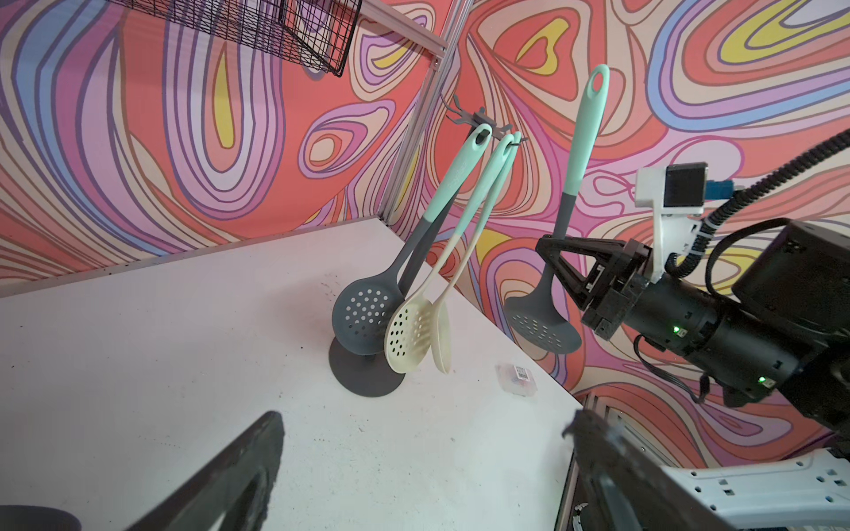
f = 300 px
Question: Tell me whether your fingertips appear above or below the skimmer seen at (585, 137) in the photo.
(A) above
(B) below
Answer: B

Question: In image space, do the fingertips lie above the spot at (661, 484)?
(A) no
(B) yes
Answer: B

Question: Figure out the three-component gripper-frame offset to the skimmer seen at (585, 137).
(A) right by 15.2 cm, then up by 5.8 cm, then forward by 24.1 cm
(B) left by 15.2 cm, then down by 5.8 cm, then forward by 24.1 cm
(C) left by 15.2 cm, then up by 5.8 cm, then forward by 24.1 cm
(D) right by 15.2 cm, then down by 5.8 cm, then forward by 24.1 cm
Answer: A

